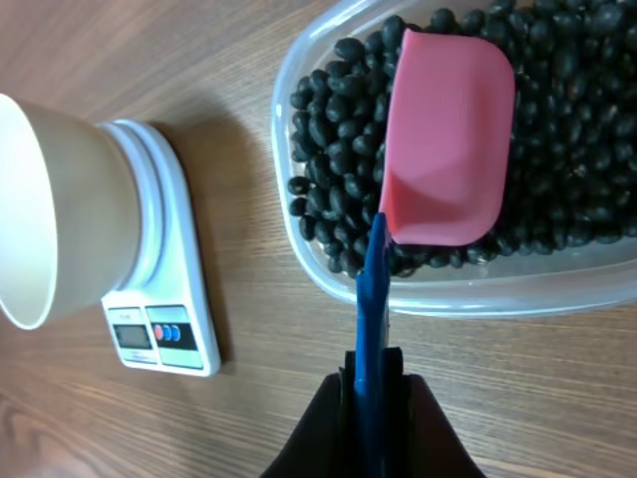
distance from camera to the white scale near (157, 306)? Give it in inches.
Around 14.1 in.

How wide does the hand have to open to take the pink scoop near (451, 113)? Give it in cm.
Around 4.0 cm across.

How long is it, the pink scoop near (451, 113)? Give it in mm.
Around 66 mm long.

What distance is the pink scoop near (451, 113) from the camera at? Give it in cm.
I'd estimate 13.2 cm.

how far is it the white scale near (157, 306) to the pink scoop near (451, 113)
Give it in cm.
About 32.0 cm, straight-line.

